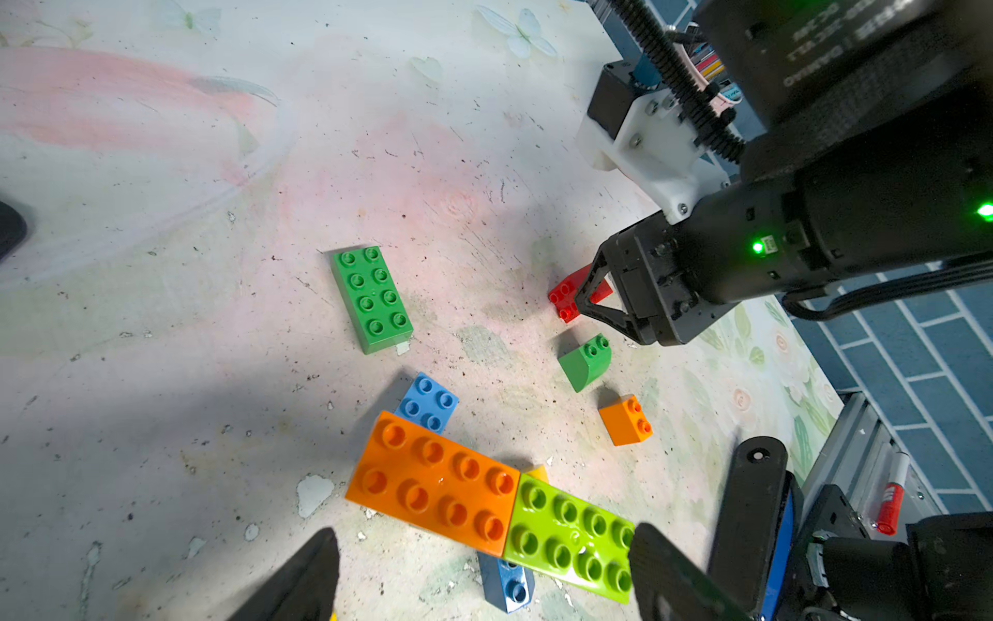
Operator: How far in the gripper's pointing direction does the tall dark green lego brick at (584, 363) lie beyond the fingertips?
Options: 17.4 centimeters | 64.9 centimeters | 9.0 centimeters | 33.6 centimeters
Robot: 17.4 centimeters
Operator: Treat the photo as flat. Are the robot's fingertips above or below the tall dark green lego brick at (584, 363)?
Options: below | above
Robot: below
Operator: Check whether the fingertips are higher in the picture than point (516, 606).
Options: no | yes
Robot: yes
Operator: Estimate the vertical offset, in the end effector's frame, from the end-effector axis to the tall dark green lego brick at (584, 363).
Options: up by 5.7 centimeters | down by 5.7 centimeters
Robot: down by 5.7 centimeters
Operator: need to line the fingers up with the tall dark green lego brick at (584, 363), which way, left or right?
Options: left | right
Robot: right
